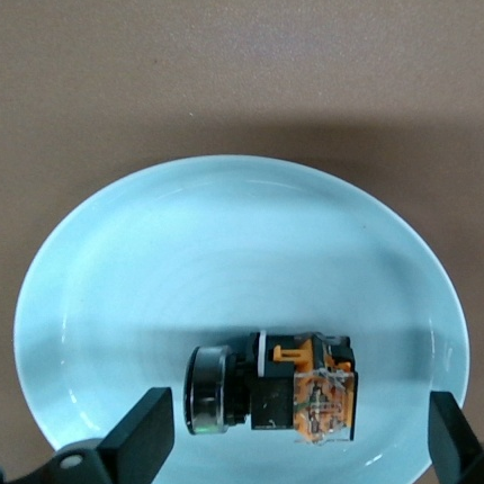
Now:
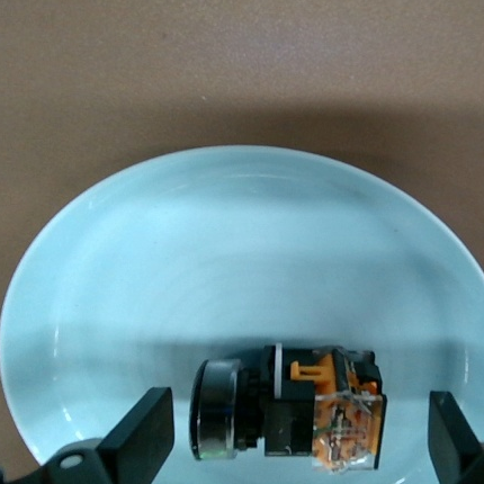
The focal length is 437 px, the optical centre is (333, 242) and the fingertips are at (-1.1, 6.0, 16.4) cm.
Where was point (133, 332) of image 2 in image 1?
[133, 323]
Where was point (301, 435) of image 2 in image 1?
[282, 408]
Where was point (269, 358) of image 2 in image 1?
[254, 343]
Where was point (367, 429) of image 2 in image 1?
[342, 403]
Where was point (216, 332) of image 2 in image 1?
[207, 321]
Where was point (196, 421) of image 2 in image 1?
[189, 399]
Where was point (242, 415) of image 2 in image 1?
[230, 393]
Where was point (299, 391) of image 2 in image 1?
[281, 370]
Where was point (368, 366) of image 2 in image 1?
[343, 349]
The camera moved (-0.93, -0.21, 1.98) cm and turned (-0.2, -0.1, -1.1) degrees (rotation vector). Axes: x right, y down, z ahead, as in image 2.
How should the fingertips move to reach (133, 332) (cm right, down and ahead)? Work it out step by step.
Match in image 1: (133, 323)
Lens distortion: small
Without the rotation = (133, 323) rotated by (0.2, 0.1, 1.1) degrees = (133, 318)
Shift in y = 318 − 332 = -14 px
Pixels from centre = 318 − 242 = 76 px
Depth = (focal length × move down − pixels from centre × move ahead) / shift = (437 × (-0.21) − 76 × 1.98) / (-14) = (-91.77 − 150.48) / (-14) = -242.25 / (-14) = 17.3 cm
Right of the camera = (x − centre x) × depth / focal length = (133 − 333) × 17.3 / 437 = -7.9 cm
Down from the camera = (y − centre y) × depth / focal length = (332 − 242) × 17.3 / 437 = 3.6 cm
From the fingertips = (right, down, depth) − fingertips = (-7.9, 3.6, 17.3) − (-1.1, 6.0, 16.4) = (-6.8, -2.4, 0.9) cm
Between the fingers? no
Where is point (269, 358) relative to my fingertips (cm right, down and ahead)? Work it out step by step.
Match in image 1: (254, 343)
Lens distortion: small
Without the rotation = (254, 343) rotated by (0.2, 0.1, 1.1) degrees = (253, 340)
Shift in y = 340 − 358 = -18 px
Pixels from centre = 340 − 242 = 98 px
Depth = (focal length × move down − pixels from centre × move ahead) / shift = (437 × (-0.21) − 98 × 1.98) / (-18) = (-91.77 − 194.04) / (-18) = -285.81 / (-18) = 15.9 cm
Right of the camera = (x − centre x) × depth / focal length = (269 − 333) × 15.9 / 437 = -2.3 cm
Down from the camera = (y − centre y) × depth / focal length = (358 − 242) × 15.9 / 437 = 4.2 cm
From the fingertips = (right, down, depth) − fingertips = (-2.3, 4.2, 15.9) − (-1.1, 6.0, 16.4) = (-1.2, -1.8, -0.5) cm
Between the fingers? no
